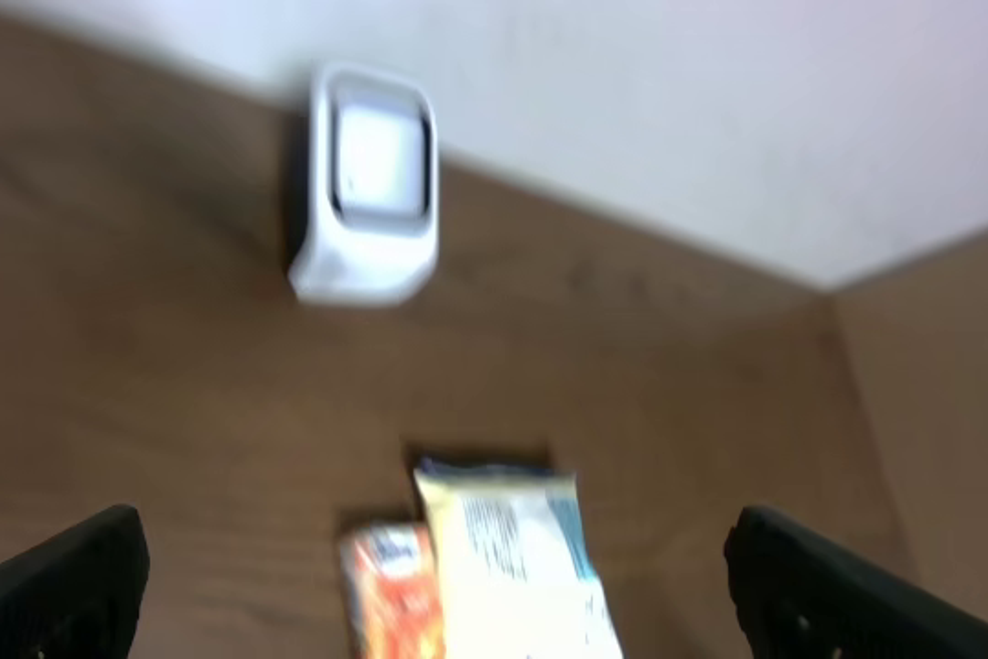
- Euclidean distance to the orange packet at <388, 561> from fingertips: 270 millimetres.
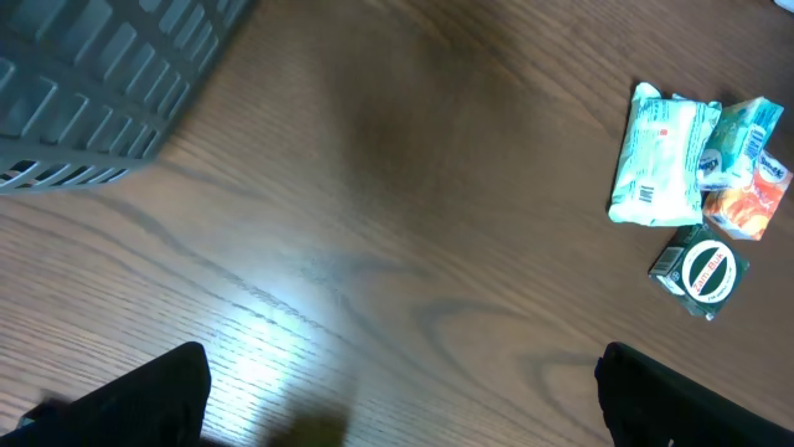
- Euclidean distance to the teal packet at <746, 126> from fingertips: 390 millimetres.
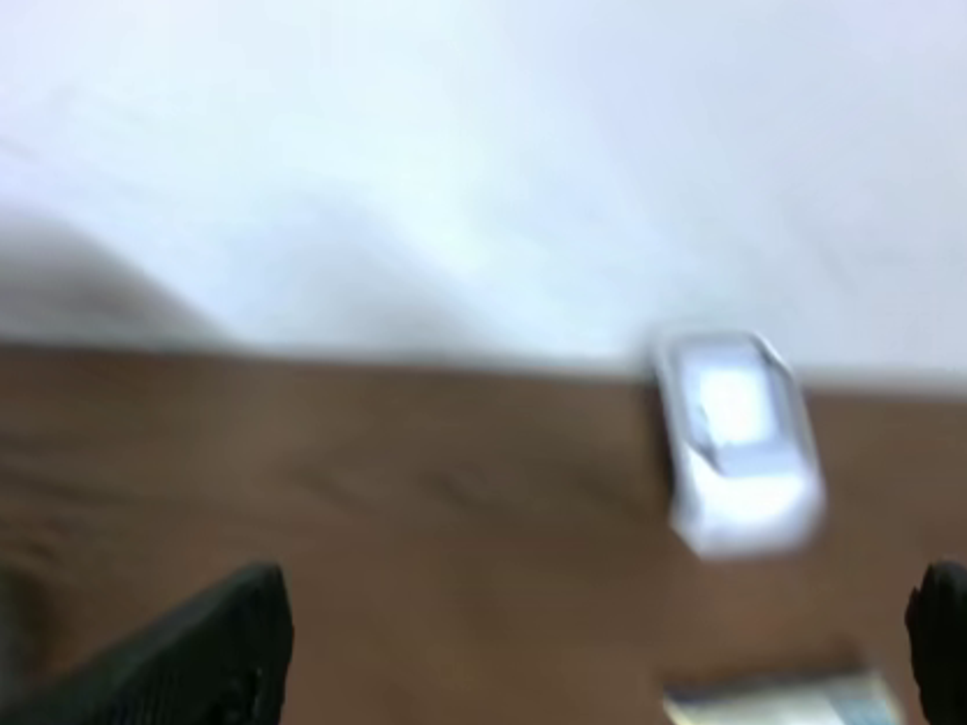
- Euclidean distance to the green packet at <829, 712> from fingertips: 429 millimetres.
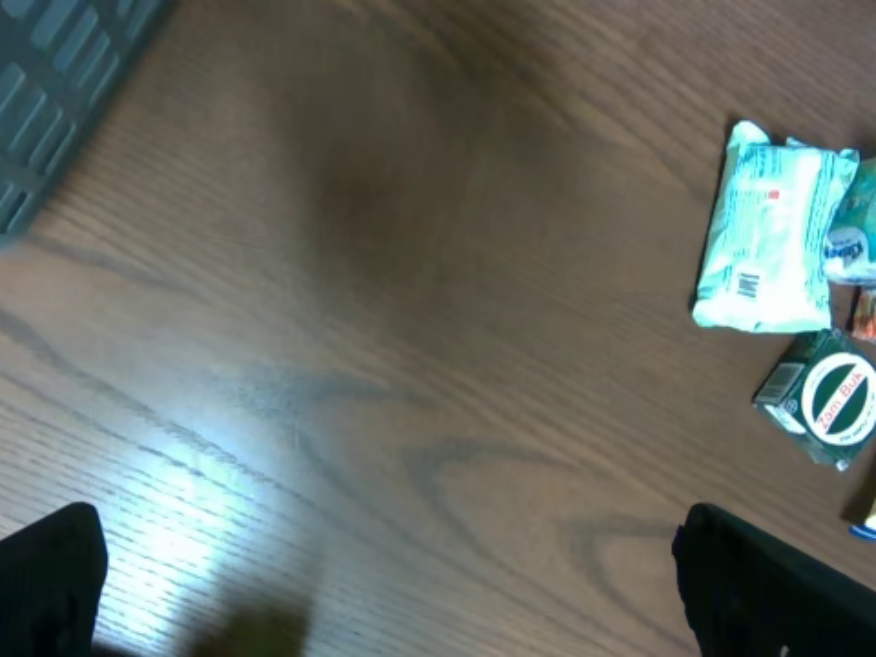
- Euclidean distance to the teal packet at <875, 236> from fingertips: 377 millimetres.
